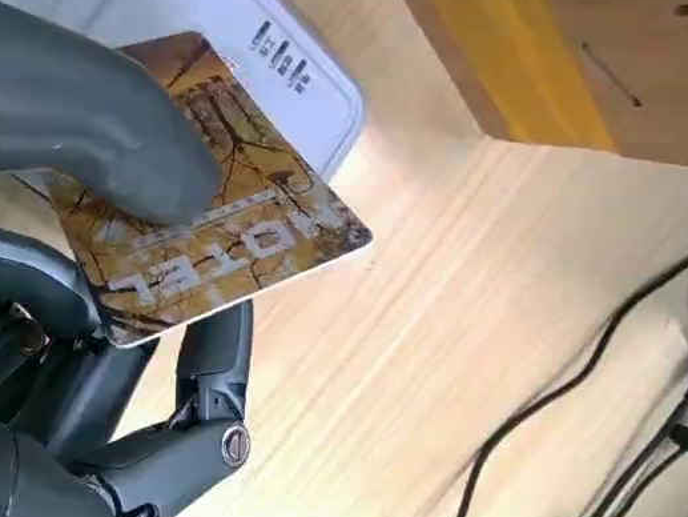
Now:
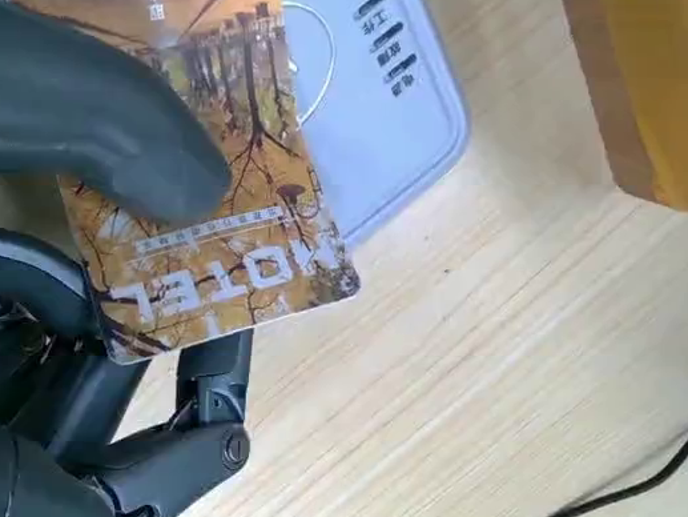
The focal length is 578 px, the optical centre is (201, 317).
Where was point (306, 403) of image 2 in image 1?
[271, 359]
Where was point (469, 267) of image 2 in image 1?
[380, 221]
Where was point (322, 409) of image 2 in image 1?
[285, 362]
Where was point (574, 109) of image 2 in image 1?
[434, 80]
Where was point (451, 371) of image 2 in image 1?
[386, 311]
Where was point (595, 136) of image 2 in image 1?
[457, 98]
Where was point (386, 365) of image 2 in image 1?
[330, 315]
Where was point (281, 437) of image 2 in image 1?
[256, 393]
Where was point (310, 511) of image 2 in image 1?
[295, 454]
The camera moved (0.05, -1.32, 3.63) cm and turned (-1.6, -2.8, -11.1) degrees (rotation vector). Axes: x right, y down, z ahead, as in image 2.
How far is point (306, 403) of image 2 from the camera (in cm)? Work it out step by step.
In image 1: (271, 359)
Lens distortion: small
With the camera's turn undone = (271, 359) rotated by (1.6, 2.8, 11.1) degrees = (292, 359)
Disparity in y = 359 - 403 = -44 px
Pixels from centre = 359 - 317 = 42 px
Depth = (focal length × move down - pixels from centre × move ahead) / disparity = (578 × (-1.32) - 42 × 3.63) / (-44) = (-762.96 - 152.46) / (-44) = -915.42 / (-44) = 20.8 cm
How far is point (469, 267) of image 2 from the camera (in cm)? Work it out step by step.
In image 1: (380, 221)
Lens distortion: small
With the camera's turn undone = (380, 221) rotated by (1.6, 2.8, 11.1) degrees = (429, 243)
Disparity in x = 429 - 469 = -40 px
Pixels from centre = 429 - 201 = 228 px
Depth = (focal length × move right - pixels from centre × move ahead) / disparity = (578 × 0.05 - 228 × 3.63) / (-40) = (28.9 - 827.64) / (-40) = -798.74 / (-40) = 20.0 cm
